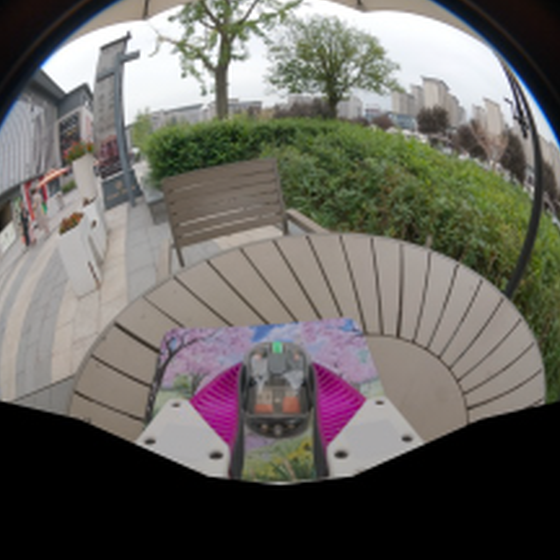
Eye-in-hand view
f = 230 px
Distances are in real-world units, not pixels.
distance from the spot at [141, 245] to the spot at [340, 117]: 6.1 meters
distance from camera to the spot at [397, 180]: 1.6 meters
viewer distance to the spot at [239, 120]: 2.9 meters
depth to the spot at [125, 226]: 2.7 meters
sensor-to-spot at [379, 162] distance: 1.8 meters
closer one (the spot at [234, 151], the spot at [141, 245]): The spot at [141, 245]
